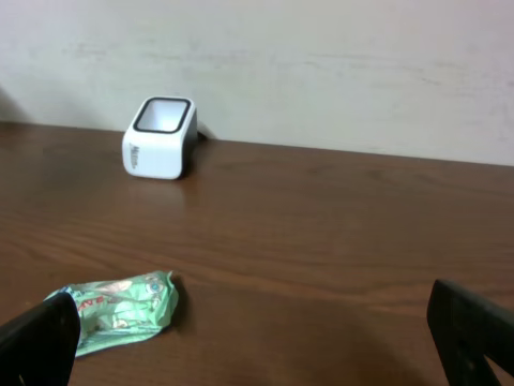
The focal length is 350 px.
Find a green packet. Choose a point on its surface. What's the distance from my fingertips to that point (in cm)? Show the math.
Where the fingertips would meet: pixel (244, 319), depth ≈ 9.5 cm
Green packet: pixel (125, 307), depth ≈ 25.6 cm
Forward = object depth − fingertip depth = 25.6 − 9.5 = 16.1 cm
Right of the fingertips ≈ -8.8 cm
Down from the fingertips ≈ 5.0 cm
Distance = √(forward² + right² + down²) = √(16.1² + (-8.8)² + 5.0²) = 19.0 cm
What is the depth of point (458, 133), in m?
0.560
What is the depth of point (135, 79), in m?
0.613
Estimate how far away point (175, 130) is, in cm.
49.2
